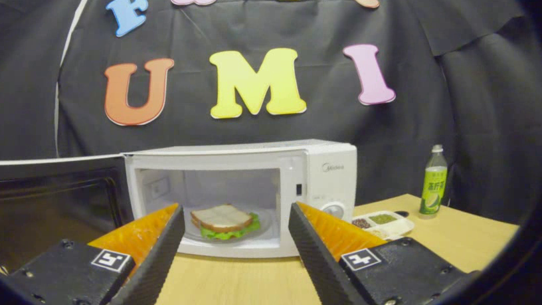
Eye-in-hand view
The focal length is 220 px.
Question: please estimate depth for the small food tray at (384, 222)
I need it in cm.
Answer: ~47.1 cm.

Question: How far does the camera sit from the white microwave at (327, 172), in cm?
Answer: ~33.0 cm.

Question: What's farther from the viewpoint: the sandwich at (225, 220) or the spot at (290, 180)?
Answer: The sandwich at (225, 220).

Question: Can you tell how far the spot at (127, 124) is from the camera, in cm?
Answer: ~67.2 cm.

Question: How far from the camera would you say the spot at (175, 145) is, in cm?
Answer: ~70.9 cm.

